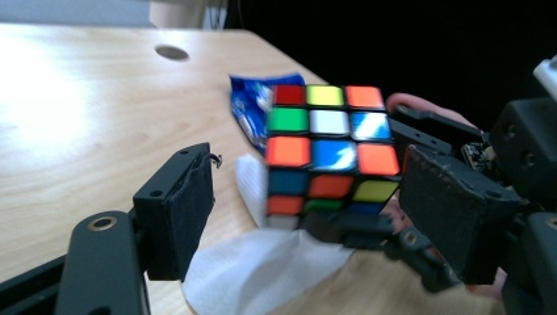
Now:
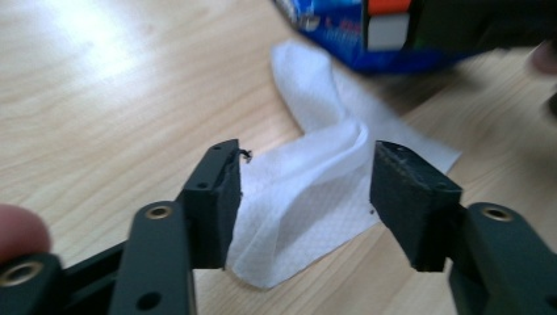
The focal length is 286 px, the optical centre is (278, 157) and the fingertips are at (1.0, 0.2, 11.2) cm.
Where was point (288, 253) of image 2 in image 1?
[246, 311]
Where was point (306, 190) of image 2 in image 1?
[259, 265]
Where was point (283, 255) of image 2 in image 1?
[242, 312]
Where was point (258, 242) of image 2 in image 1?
[226, 301]
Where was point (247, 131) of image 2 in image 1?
[217, 222]
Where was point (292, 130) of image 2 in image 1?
[249, 222]
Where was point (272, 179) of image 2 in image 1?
[235, 257]
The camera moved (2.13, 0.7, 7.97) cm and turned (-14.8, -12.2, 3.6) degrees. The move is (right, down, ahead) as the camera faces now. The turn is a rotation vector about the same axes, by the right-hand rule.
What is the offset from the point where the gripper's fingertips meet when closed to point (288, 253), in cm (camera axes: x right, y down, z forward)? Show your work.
In image 1: (246, 311)
Lens distortion: small
Corrected for the turn = (246, 311) rotated by (14.8, 12.2, -3.6) degrees = (314, 225)
Parallax in y = 225 - 253 = -28 px
Pixels from centre = 225 - 157 = 68 px
Depth = (focal length × move down - pixels from centre × move ahead) / parallax = (286 × 0.7 - 68 × 7.97) / (-28) = (200.2 - 541.96) / (-28) = -341.76 / (-28) = 12.2 cm
Right of the camera = (x - centre x) × depth / focal length = (288 - 278) × 12.2 / 286 = 0.4 cm
Down from the camera = (y - centre y) × depth / focal length = (253 - 157) × 12.2 / 286 = 4.1 cm
Offset = (right, down, depth) - fingertips = (0.4, 4.1, 12.2) - (1.0, 0.2, 11.2) = (-0.6, 3.9, 1.0) cm
Between the fingers? no
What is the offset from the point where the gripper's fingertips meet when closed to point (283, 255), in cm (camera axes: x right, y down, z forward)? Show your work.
In image 1: (242, 312)
Lens distortion: small
Corrected for the turn = (242, 312) rotated by (14.8, 12.2, -3.6) degrees = (311, 226)
Parallax in y = 226 - 255 = -29 px
Pixels from centre = 226 - 157 = 69 px
Depth = (focal length × move down - pixels from centre × move ahead) / parallax = (286 × 0.7 - 69 × 7.97) / (-29) = (200.2 - 549.93) / (-29) = -349.73 / (-29) = 12.1 cm
Right of the camera = (x - centre x) × depth / focal length = (283 - 278) × 12.1 / 286 = 0.2 cm
Down from the camera = (y - centre y) × depth / focal length = (255 - 157) × 12.1 / 286 = 4.1 cm
Offset = (right, down, depth) - fingertips = (0.2, 4.1, 12.1) - (1.0, 0.2, 11.2) = (-0.8, 3.9, 0.9) cm
Between the fingers? no
